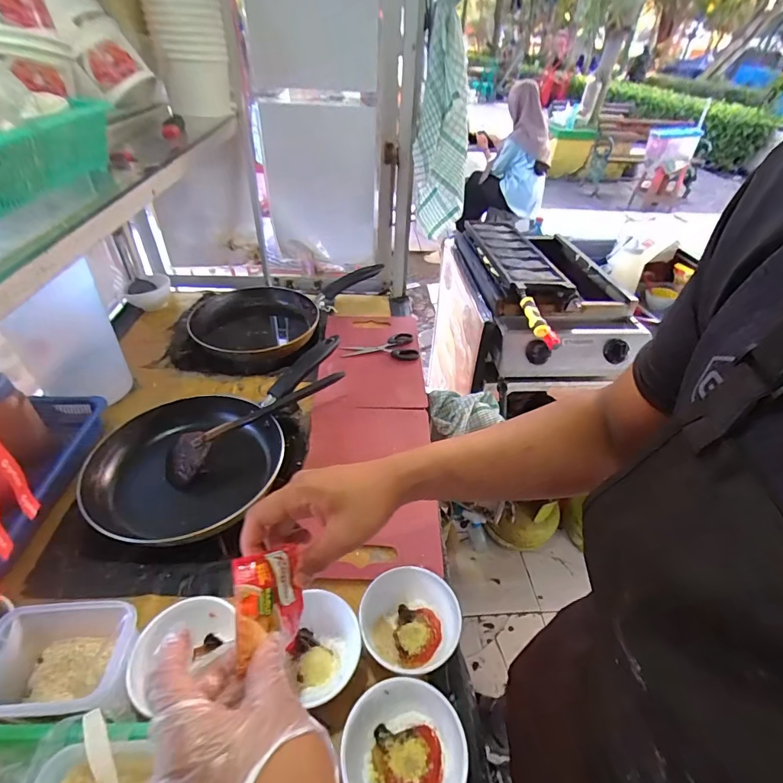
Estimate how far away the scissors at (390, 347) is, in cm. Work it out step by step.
Edge pixels: (342, 350), (421, 350)
Physical size across the line of sight ≈ 14.6 cm
Size in pixels = 421 - 342 = 79 px
Focal length ≈ 430 px
Depth = focal length × physical size / size in pixels = 430 × 14.6 / 79 = 79.5 cm
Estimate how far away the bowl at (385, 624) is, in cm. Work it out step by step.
Edge pixels: (410, 566), (410, 676)
Physical size across the line of sight ≈ 10.6 cm
Size in pixels = 676 - 566 = 110 px
Depth = focal length × physical size / size in pixels = 430 × 10.6 / 110 = 41.4 cm
